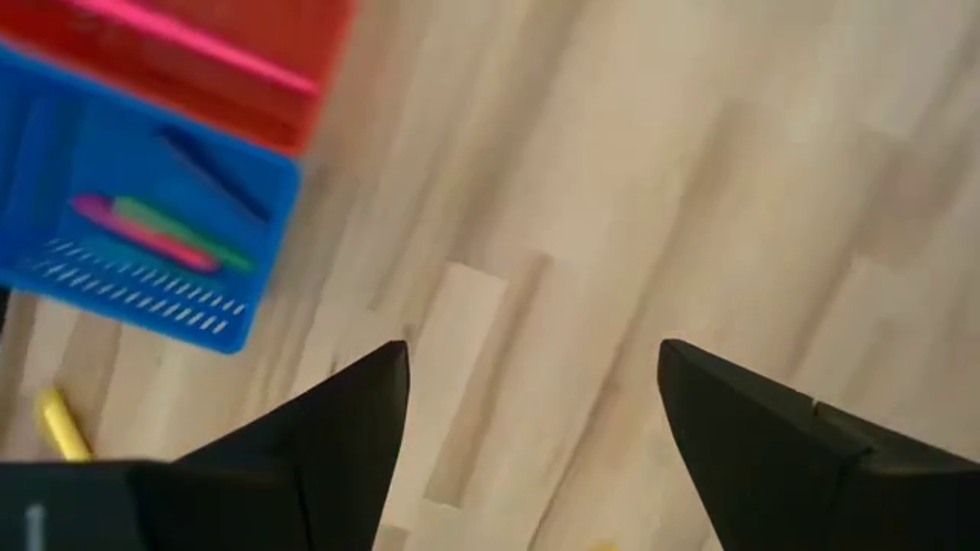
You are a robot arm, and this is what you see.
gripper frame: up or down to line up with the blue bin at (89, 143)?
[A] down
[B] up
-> B
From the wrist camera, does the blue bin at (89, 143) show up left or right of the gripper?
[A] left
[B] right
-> A
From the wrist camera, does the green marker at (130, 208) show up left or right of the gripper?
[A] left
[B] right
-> A
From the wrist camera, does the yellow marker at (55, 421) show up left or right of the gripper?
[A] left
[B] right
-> A
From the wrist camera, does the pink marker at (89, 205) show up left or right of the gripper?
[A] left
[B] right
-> A
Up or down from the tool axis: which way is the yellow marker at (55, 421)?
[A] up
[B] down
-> B
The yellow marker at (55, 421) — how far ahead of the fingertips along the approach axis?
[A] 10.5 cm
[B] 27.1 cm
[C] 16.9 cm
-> C
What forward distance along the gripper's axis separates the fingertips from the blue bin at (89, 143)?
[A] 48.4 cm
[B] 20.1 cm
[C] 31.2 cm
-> B
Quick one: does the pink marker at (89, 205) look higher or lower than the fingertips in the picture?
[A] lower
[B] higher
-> B
